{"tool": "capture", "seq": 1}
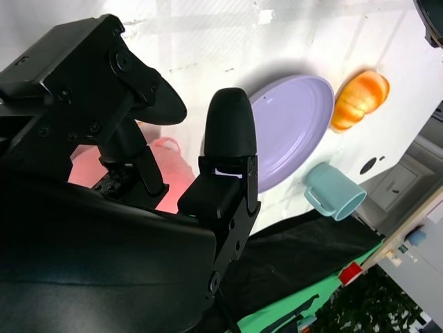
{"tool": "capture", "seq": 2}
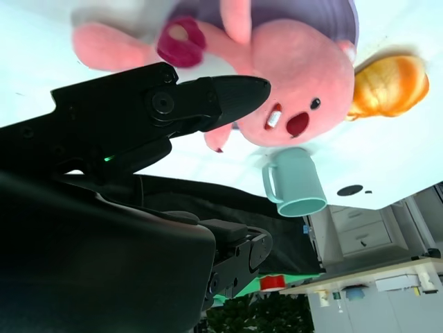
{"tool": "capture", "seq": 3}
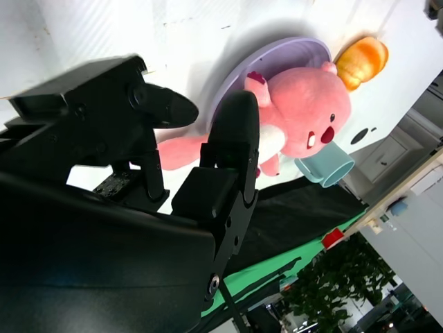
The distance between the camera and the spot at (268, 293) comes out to 124.8 cm.
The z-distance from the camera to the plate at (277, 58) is 34.1 cm.
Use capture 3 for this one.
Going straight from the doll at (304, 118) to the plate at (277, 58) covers 9.4 cm.
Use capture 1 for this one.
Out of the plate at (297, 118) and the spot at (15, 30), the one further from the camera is the plate at (297, 118).
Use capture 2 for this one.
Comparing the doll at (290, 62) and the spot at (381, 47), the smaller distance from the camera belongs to the doll at (290, 62).
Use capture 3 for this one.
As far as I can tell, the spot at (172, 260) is 7.4 cm from the camera.
